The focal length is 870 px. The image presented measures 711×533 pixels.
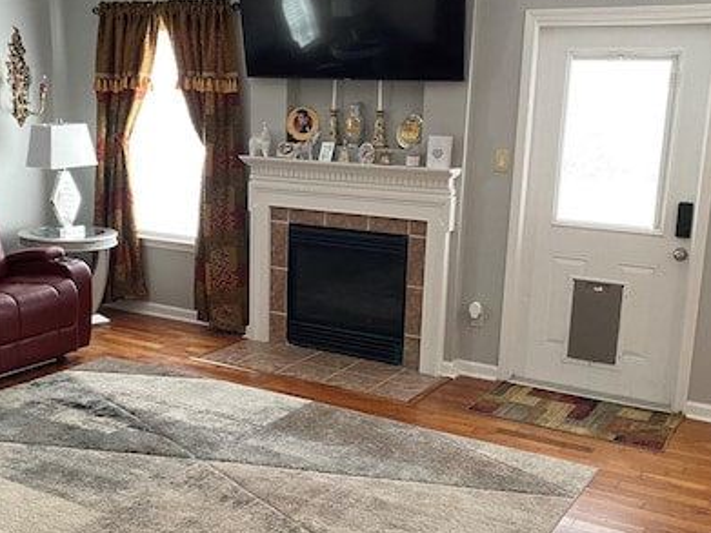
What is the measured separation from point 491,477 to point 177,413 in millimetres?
1611

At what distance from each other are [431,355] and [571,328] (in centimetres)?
80

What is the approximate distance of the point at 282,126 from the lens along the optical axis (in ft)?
17.9

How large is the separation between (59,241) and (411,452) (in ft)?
9.26

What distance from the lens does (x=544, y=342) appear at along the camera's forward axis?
503 cm

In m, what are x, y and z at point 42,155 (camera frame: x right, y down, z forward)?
(-1.95, -0.69, 5.36)

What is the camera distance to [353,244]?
531cm

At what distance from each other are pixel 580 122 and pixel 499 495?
2.15 meters

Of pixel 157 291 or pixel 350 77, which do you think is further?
pixel 157 291

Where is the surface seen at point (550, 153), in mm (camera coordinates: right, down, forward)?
(1053, -609, 4843)

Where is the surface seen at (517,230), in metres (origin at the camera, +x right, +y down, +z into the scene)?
(0.90, -0.20, 4.92)

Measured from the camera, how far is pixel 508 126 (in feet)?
15.9

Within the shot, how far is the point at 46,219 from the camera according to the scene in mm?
6304

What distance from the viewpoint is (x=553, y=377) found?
5.04 meters

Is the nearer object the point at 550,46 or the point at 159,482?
the point at 159,482

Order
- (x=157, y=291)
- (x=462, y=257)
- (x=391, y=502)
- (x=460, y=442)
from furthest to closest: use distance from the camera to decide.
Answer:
(x=157, y=291) > (x=462, y=257) > (x=460, y=442) > (x=391, y=502)

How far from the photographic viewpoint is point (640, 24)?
4486 millimetres

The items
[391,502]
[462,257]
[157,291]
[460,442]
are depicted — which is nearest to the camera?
[391,502]

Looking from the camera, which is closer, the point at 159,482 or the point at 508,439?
the point at 159,482

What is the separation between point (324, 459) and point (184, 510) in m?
0.76

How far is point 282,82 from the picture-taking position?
5.42 m

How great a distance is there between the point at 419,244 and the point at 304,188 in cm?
82

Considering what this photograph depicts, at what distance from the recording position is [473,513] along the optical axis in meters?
3.41
